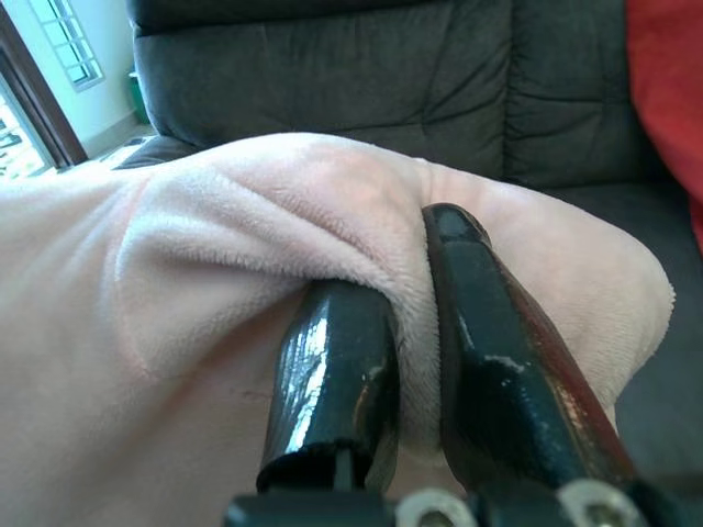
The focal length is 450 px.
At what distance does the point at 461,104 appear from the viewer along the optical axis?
74.2 centimetres

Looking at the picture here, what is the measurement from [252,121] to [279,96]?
0.219 ft

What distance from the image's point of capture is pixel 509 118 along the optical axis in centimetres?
75.2

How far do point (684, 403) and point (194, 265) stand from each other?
1.654 ft

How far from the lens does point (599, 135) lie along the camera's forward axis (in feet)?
2.364

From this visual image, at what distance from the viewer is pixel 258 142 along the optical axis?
85 mm

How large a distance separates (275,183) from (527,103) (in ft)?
2.514

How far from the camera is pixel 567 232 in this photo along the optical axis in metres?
0.094

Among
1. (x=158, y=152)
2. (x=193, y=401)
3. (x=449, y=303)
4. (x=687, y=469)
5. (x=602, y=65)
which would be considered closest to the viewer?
(x=449, y=303)

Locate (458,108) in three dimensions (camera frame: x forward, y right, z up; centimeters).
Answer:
(74.4, 18.1, 24.6)

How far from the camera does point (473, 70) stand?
0.724m

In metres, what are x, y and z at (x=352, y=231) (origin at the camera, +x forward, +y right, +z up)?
(0.068, 0.000, 0.004)

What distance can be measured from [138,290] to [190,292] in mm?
12

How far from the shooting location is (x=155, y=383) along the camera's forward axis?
0.267 feet

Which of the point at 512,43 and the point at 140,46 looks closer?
the point at 512,43

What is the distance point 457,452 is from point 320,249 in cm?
3.5

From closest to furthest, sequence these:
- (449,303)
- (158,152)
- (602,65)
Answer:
(449,303), (602,65), (158,152)

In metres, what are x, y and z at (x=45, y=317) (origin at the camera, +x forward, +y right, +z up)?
(0.098, -0.068, -0.014)

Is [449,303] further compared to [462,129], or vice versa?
[462,129]

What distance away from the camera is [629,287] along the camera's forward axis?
8.3cm

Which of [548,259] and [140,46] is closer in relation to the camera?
[548,259]

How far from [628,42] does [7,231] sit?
31.26 inches

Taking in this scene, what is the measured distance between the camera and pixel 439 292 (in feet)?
0.211
